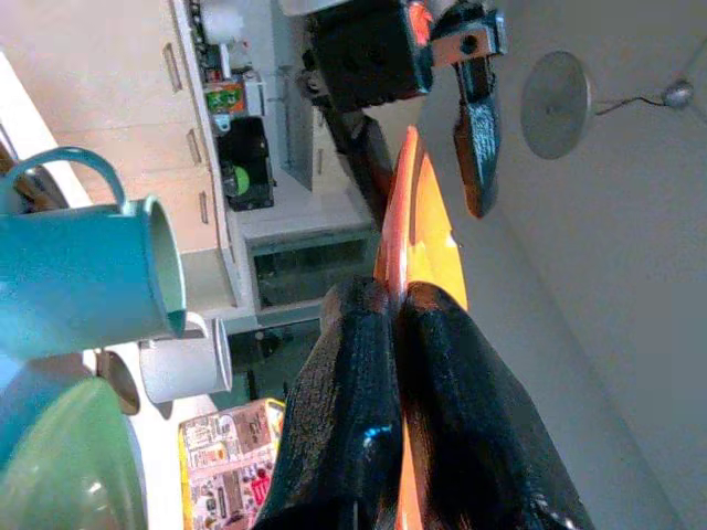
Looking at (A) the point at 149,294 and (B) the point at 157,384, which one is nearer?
(A) the point at 149,294

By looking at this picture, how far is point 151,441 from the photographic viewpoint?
435 mm

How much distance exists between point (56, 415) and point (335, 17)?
233 mm

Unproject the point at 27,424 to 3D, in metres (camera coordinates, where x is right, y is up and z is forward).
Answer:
(-0.163, -0.083, 0.223)

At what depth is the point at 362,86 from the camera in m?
0.164

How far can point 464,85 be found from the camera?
0.177 m

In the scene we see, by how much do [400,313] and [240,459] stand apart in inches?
20.25

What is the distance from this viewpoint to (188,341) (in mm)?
452

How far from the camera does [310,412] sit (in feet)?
0.199

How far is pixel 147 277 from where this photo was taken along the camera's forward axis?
0.748ft

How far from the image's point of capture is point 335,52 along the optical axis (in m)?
0.156

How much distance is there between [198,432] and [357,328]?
543 mm

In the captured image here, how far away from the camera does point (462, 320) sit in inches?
2.89

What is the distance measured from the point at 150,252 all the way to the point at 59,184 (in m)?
0.149

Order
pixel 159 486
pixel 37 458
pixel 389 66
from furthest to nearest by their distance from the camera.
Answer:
pixel 159 486
pixel 37 458
pixel 389 66

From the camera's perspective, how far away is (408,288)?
0.297 ft

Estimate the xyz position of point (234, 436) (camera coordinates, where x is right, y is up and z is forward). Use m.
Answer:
(-0.142, -0.216, 0.540)

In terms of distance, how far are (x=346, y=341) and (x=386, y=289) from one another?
2.3 cm

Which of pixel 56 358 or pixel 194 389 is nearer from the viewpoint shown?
pixel 56 358

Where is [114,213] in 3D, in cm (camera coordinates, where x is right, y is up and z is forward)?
(-12.7, 2.4, 23.8)

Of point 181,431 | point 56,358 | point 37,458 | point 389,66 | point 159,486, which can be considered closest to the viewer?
point 389,66

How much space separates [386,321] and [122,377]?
35.4 cm

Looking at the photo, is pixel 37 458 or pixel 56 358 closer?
pixel 37 458
